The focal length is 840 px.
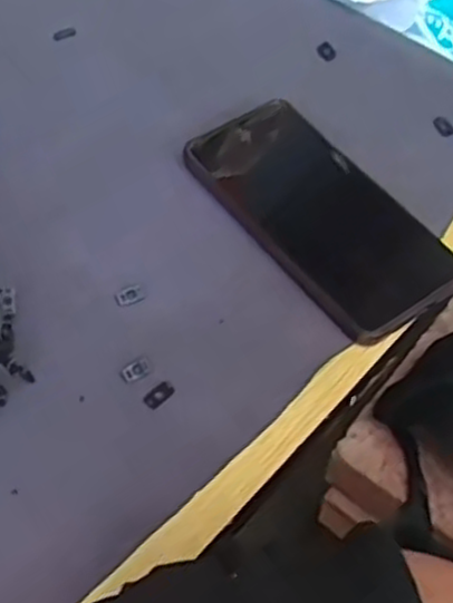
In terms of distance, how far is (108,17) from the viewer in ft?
1.849

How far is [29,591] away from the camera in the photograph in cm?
35.6

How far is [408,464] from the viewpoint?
53.1 centimetres

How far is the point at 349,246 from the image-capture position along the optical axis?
448 mm

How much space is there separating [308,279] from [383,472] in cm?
17.2

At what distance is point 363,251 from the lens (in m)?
0.447

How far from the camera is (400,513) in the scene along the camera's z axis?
537mm

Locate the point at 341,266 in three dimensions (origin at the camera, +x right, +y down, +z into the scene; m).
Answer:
(0.061, -0.018, 0.440)

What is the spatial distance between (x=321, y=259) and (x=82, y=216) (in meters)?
0.135

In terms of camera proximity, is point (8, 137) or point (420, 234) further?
point (8, 137)

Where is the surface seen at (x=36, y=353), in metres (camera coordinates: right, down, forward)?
(-0.094, 0.026, 0.418)

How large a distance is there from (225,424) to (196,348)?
0.043m

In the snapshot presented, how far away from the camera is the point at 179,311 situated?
1.409 feet

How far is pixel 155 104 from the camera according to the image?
20.34 inches

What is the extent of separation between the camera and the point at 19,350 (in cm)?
41.9

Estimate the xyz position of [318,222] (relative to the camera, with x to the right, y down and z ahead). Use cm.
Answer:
(5.0, -4.3, 45.2)

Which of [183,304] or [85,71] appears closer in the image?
[183,304]

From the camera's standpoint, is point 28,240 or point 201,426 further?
point 28,240

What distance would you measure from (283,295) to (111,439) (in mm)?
114

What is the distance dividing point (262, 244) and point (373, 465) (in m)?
0.184

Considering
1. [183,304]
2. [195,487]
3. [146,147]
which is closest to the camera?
[195,487]

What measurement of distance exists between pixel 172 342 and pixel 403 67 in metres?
0.245

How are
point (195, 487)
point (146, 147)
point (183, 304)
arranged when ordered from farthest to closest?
1. point (146, 147)
2. point (183, 304)
3. point (195, 487)
